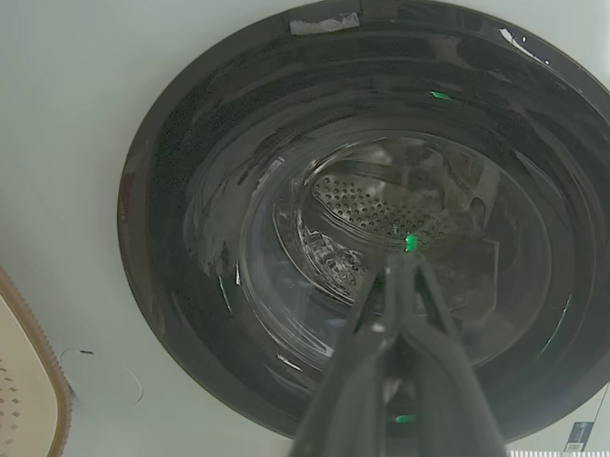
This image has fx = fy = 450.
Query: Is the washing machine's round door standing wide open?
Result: No, it's closed.
Query: Which is farther away in this picture, the spot at (275, 422) or the spot at (75, 77)?
Result: The spot at (275, 422).
Query: depth of the point seen at (1, 379)
(Unit: inches)
Result: 20.1 inches.
Query: The spot at (157, 46) closer than 7.3 inches to the lens? Return a boolean.
Result: False
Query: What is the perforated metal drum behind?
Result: Behind the clear door glass.
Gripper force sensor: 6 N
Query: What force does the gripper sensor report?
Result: The gripper force sensor reports 6 N.
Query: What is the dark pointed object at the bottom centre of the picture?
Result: It is the robot's or hand-held tool's gripper.
Query: What is the distance between the camera and the spot at (589, 384)? (Unit: inches)
Result: 16.1 inches.
